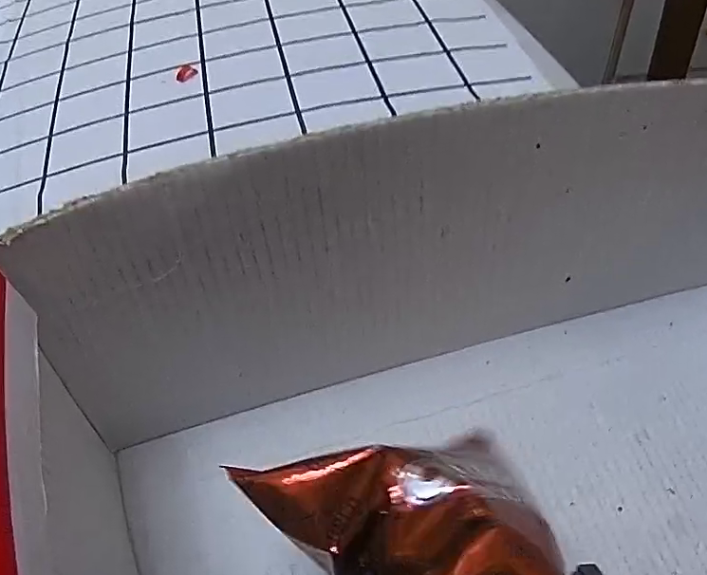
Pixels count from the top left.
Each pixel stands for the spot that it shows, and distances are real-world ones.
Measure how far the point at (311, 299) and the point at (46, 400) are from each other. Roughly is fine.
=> 9 cm
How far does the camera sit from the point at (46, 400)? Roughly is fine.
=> 19 cm
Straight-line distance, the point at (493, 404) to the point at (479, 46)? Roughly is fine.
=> 26 cm
